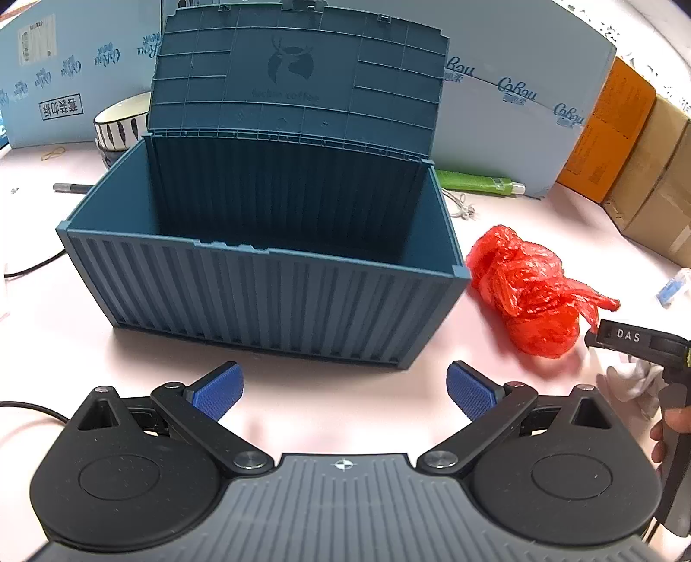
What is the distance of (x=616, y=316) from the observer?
273 mm

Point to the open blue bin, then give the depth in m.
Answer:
(264,277), 0.138 m

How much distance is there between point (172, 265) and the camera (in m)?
0.134

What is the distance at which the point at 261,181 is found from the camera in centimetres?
21.3

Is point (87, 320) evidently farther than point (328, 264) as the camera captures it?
Yes

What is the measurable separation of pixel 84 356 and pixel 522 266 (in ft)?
0.999

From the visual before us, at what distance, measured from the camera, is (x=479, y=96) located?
289 mm

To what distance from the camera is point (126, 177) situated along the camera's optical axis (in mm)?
169

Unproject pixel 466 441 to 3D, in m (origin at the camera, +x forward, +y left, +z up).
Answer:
(0.066, -0.029, -0.036)

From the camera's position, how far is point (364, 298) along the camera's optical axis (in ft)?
0.480

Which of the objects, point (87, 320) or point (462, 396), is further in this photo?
point (87, 320)

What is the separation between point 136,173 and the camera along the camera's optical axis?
0.179 meters

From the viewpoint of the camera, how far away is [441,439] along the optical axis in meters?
0.174

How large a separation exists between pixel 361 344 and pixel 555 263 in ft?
0.510

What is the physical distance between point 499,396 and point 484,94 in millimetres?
333

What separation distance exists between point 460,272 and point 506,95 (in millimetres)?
291

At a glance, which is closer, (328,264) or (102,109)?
(328,264)

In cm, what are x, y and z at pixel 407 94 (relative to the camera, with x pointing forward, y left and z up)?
(17.8, -4.1, 12.5)
